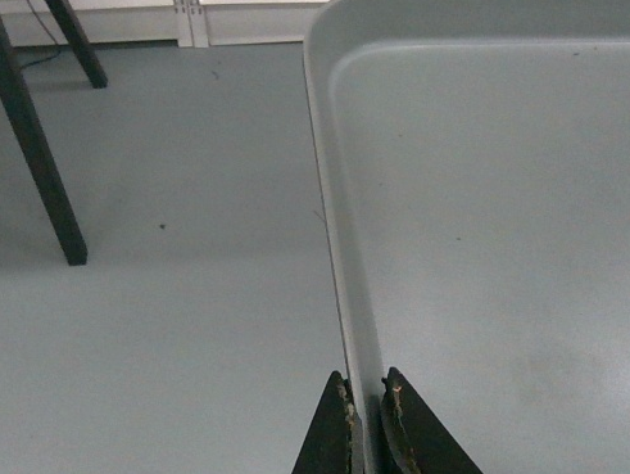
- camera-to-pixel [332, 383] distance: 86 millimetres
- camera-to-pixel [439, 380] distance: 104 millimetres
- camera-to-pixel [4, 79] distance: 822 millimetres
